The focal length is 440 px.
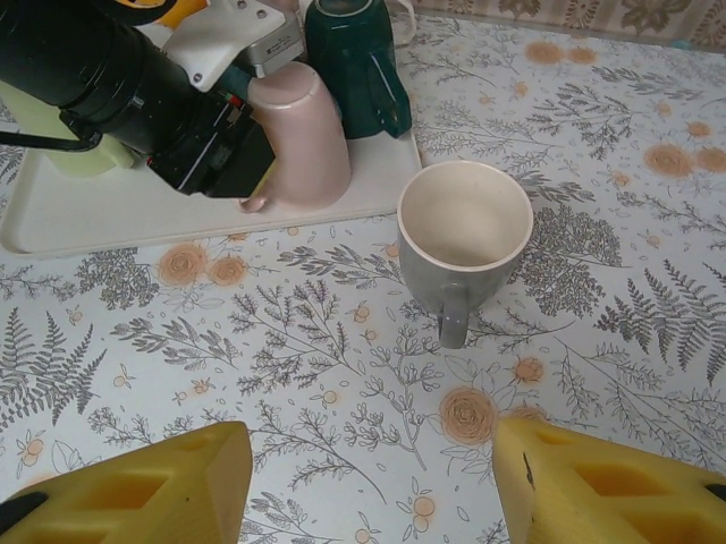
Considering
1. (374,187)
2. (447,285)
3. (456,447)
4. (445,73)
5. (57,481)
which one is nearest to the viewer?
(57,481)

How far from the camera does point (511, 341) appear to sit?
1.080ft

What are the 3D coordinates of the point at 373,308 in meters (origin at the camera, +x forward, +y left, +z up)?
(0.347, -0.006, -0.029)

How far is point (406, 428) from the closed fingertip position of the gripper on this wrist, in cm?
22.3

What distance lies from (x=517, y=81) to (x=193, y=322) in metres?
0.400

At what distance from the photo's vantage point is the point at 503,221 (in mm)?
292

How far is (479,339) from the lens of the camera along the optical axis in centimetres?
33.1

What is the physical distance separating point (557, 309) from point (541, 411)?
8.0 cm

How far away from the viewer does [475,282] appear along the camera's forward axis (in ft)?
0.844

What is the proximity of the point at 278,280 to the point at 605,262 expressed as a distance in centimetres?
26.7

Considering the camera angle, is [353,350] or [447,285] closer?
[447,285]

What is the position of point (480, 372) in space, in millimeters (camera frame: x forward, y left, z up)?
(319, -82, -73)

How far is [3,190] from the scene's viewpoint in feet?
1.403

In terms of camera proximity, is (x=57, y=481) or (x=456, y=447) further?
(x=456, y=447)

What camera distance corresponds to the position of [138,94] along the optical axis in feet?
0.783

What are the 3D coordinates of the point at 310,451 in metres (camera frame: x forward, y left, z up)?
(0.299, 0.038, -0.122)

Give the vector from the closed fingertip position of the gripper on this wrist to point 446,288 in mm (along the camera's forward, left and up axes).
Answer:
(170, -46, 26)

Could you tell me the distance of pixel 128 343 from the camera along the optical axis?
0.343 m

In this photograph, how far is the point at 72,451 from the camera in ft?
1.006

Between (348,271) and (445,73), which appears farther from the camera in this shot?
(445,73)

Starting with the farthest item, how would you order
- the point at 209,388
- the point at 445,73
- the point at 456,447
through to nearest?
the point at 445,73
the point at 209,388
the point at 456,447

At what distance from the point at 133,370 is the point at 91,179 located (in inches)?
8.20

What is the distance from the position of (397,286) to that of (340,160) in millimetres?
113

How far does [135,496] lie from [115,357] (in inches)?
12.23

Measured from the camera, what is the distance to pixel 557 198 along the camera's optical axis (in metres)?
0.390

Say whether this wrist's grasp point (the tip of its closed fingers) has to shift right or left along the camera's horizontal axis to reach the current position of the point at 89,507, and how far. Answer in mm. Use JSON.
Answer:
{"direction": "left", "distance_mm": 40}

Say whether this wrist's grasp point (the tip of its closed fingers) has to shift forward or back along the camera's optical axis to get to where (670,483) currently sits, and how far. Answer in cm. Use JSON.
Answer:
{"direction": "back", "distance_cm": 3.0}
